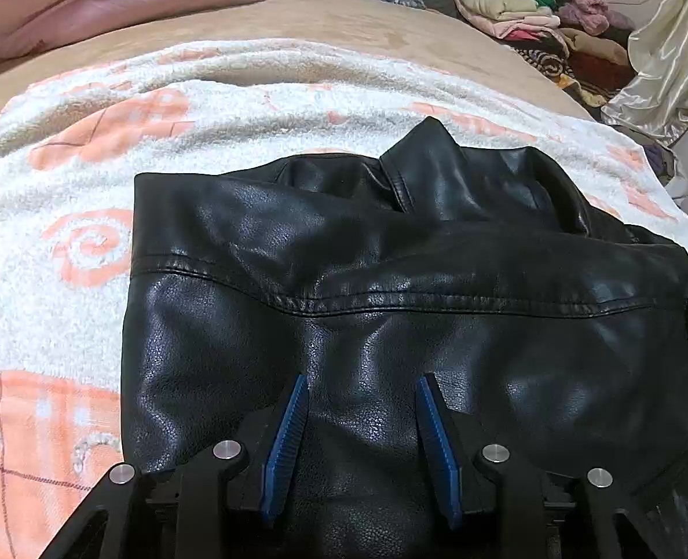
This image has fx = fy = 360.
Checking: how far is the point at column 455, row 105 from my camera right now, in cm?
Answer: 36.2
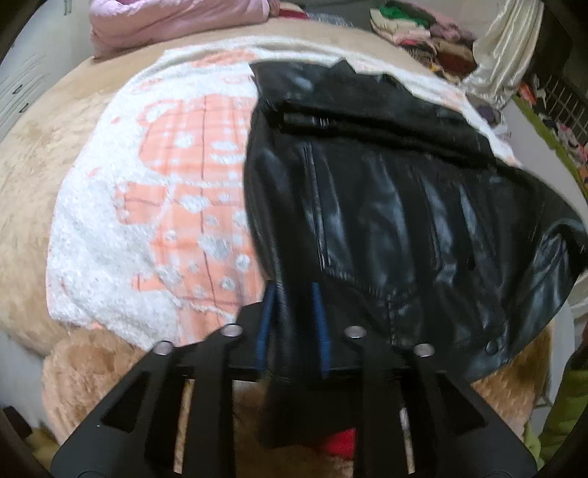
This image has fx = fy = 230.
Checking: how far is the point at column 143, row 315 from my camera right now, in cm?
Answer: 12.5
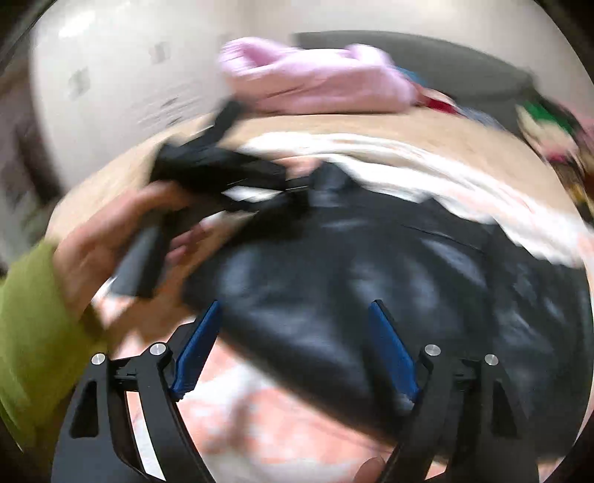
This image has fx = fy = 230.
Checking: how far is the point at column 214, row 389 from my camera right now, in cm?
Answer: 14.4
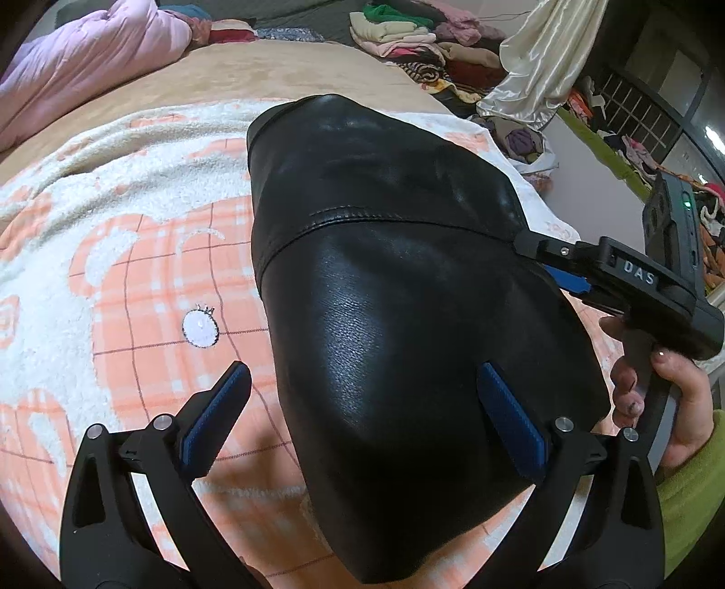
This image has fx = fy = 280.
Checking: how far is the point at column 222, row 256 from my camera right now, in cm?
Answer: 19.4
